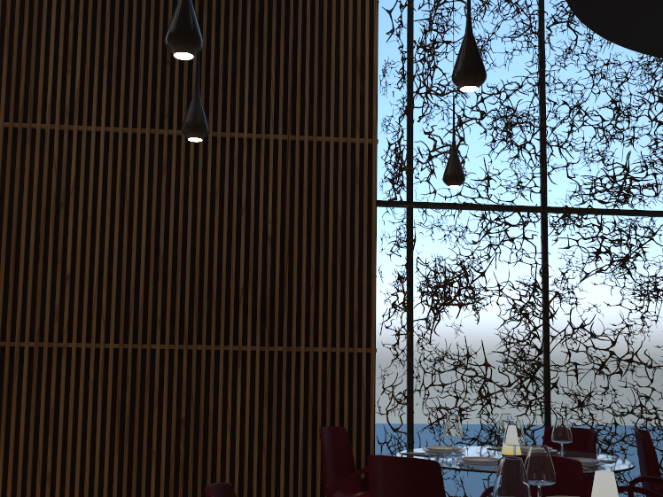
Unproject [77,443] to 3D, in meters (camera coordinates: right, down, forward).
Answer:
(-2.15, 1.65, 6.57)

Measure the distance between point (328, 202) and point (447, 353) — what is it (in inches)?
69.2

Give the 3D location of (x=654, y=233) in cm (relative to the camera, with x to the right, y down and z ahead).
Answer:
(309, -14, 756)

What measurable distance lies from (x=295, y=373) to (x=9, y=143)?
322cm

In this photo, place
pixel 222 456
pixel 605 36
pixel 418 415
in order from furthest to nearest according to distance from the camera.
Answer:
pixel 418 415
pixel 222 456
pixel 605 36

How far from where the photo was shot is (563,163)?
313 inches

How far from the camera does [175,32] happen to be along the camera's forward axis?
156 inches

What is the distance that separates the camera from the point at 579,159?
25.0 ft

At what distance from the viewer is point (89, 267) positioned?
6855 mm

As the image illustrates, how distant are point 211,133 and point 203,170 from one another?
1.12 ft

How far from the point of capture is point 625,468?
514 centimetres

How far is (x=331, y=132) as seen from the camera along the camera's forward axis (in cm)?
724

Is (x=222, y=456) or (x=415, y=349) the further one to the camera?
(x=415, y=349)

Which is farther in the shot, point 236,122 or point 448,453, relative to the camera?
point 236,122

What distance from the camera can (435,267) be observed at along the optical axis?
740 centimetres

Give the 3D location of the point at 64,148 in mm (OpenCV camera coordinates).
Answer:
(-2352, -879, 6935)

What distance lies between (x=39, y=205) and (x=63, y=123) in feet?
2.53

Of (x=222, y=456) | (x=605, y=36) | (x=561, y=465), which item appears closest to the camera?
(x=561, y=465)

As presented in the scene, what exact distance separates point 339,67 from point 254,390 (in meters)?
3.07

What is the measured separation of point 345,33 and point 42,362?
404cm

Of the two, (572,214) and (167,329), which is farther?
(572,214)

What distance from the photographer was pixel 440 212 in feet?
25.4

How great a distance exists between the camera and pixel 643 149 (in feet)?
26.5
